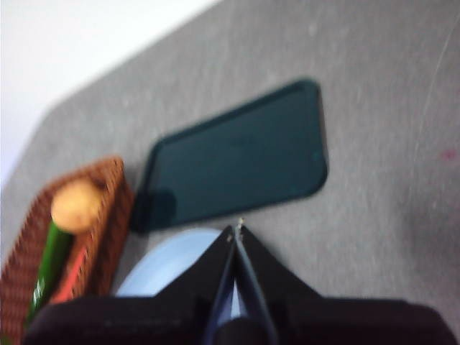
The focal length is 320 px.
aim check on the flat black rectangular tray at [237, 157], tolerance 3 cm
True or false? False
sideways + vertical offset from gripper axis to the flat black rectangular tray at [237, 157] Right: 2 mm, then down: 50 mm.
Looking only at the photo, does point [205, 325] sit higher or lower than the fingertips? Lower.
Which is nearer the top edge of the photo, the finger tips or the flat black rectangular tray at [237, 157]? The flat black rectangular tray at [237, 157].
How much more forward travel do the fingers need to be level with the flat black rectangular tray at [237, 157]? About 254 mm.
